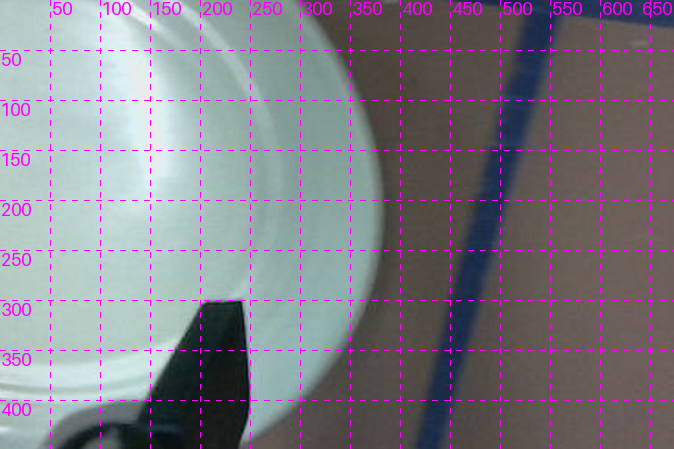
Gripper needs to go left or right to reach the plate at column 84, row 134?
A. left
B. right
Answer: A. left
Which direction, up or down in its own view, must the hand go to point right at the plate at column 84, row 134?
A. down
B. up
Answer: B. up
